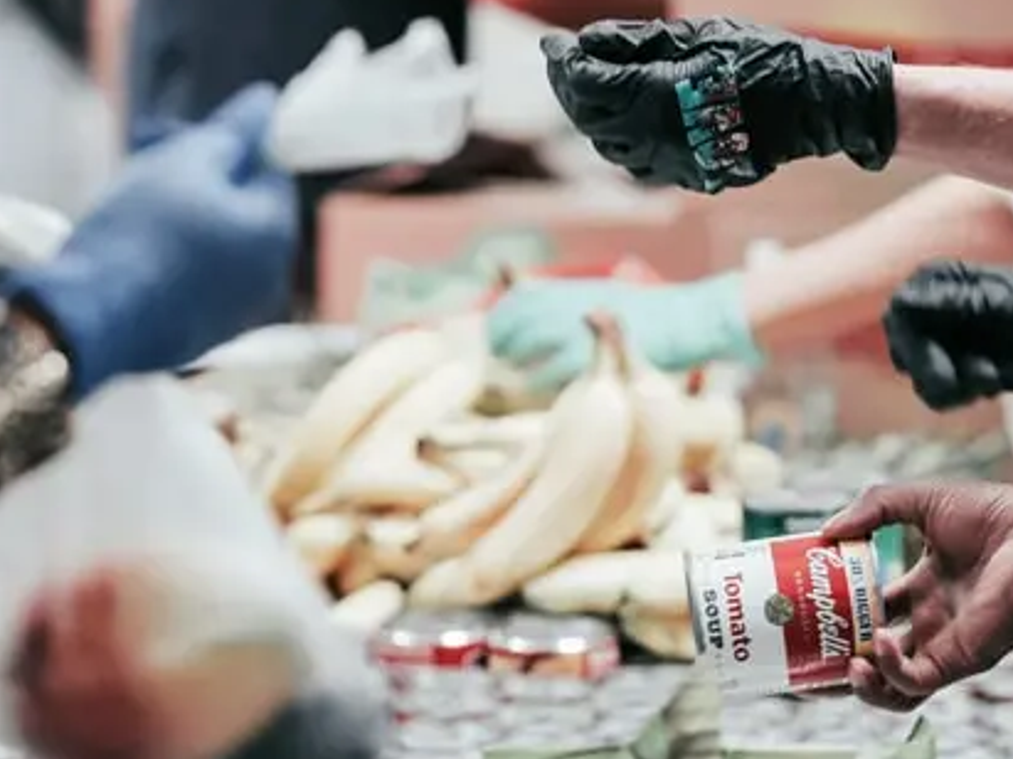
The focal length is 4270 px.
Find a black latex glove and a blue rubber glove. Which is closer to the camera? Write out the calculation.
Black latex glove: at (720, 99), depth ≈ 236.8 cm
Blue rubber glove: at (176, 252), depth ≈ 186.1 cm
Depths: 186.1 < 236.8
Closer to the camera: blue rubber glove
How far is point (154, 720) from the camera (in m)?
1.90
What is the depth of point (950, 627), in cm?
237.8
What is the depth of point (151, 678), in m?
1.90
